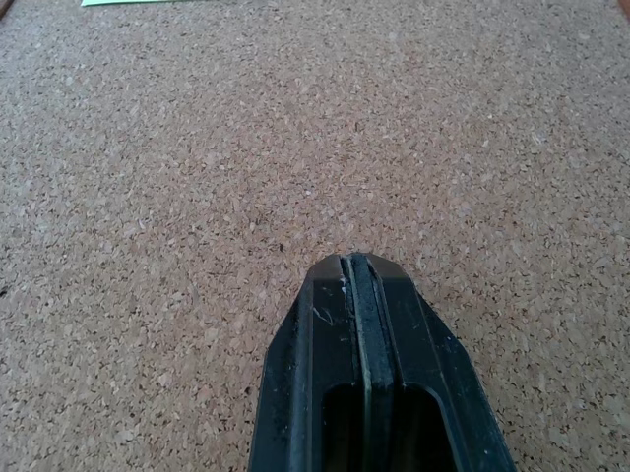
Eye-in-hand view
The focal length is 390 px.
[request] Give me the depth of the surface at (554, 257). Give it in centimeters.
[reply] About 10.8 centimeters
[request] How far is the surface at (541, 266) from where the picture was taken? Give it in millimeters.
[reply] About 107 millimeters
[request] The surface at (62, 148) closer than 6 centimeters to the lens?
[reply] No
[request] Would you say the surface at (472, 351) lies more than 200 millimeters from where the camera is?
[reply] No
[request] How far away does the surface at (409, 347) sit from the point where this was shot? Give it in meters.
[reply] About 0.063 meters
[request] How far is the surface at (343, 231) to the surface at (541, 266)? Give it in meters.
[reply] About 0.056 meters
